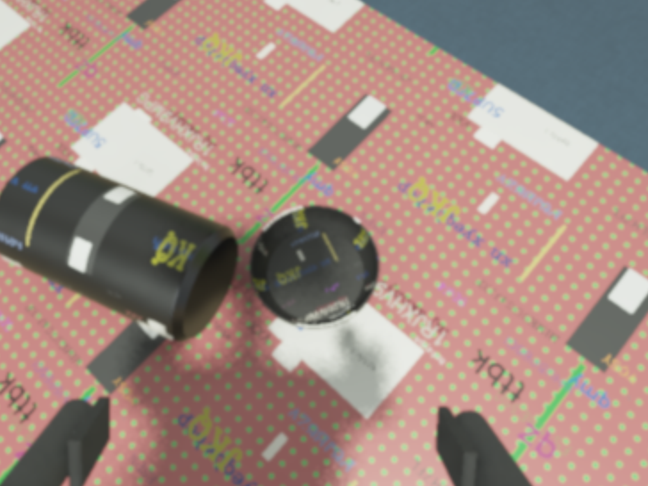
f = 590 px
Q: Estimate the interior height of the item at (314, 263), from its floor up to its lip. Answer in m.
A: 0.016
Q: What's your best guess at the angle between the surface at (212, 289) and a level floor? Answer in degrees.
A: 90
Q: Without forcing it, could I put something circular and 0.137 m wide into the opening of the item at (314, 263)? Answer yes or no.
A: no
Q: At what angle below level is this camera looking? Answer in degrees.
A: 67
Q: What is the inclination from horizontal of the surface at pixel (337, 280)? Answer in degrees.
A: 0
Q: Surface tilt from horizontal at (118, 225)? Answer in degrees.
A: 5
